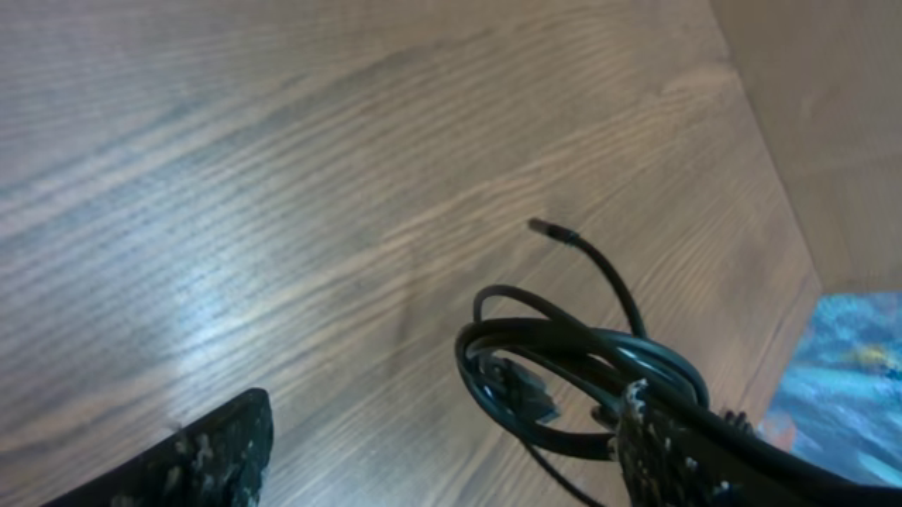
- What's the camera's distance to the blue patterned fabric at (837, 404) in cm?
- around 85.9 centimeters
